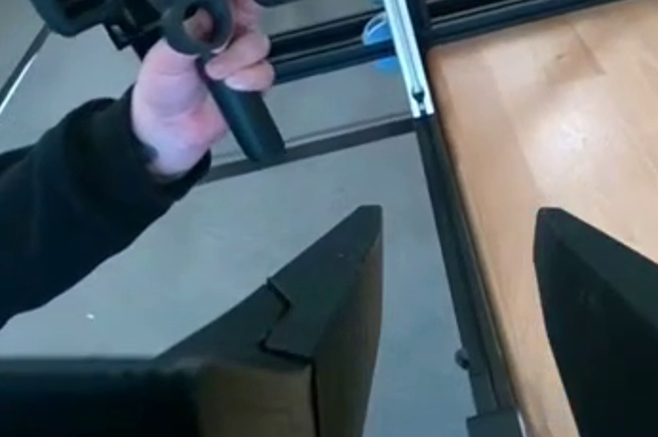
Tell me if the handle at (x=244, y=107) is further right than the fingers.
nope
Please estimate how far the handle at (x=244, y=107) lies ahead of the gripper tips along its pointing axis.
around 7.8 inches
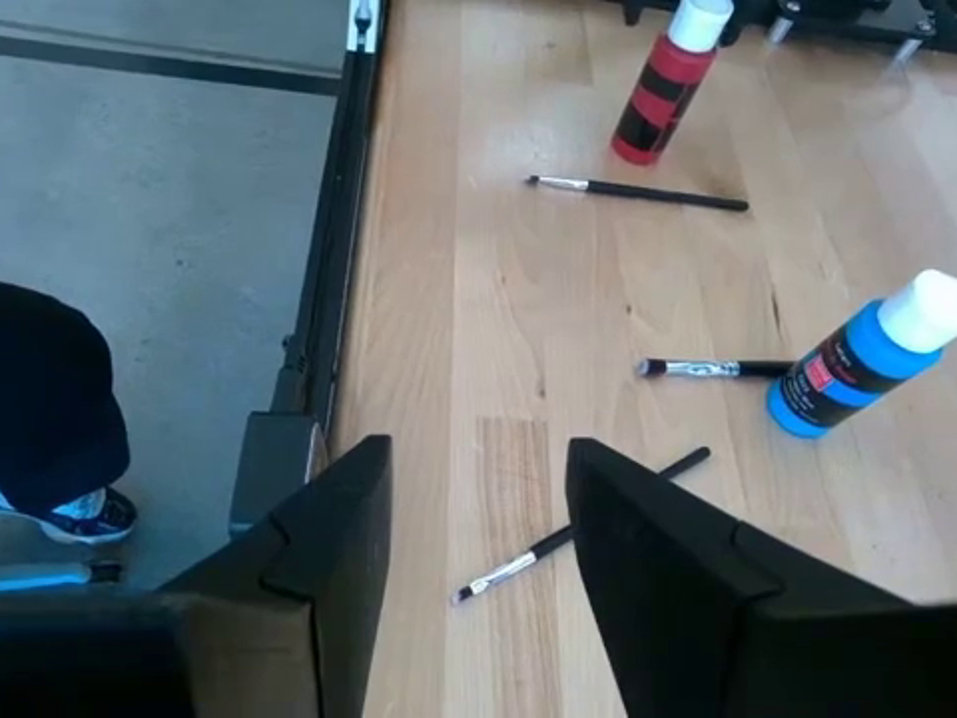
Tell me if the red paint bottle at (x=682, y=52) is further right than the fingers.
yep
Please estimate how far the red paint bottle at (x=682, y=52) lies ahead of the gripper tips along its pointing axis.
around 11.2 inches
